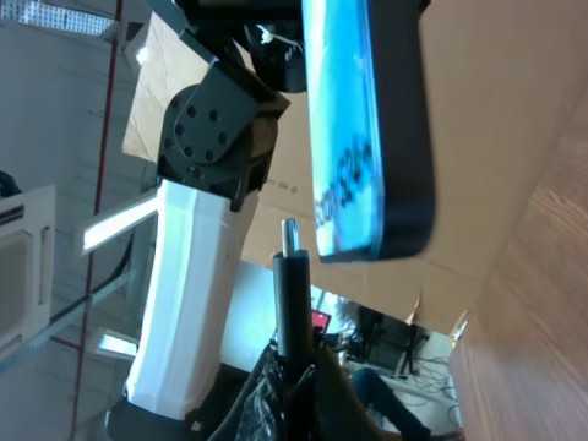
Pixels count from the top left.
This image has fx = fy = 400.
The photo places point (38, 288) at a depth of 94.3 in.
Weighing point (442, 92) against point (168, 115) for camera distance, the nearer is point (168, 115).
Along the camera's viewing axis, point (80, 212) is 139.8 in out.
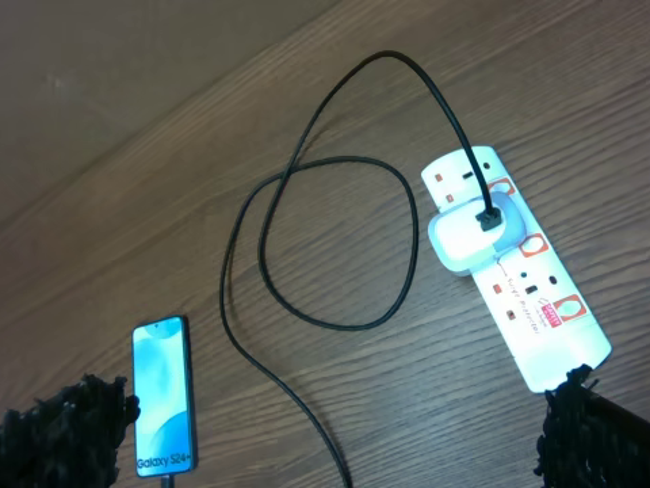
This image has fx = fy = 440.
The photo places point (328, 286) at a depth of 17.0 in.
Weighing point (136, 95) against the white adapter seen at (463, 233) for camera distance, the nearer is the white adapter seen at (463, 233).
Along the camera's viewing axis, point (532, 189) is 14.7 in out.
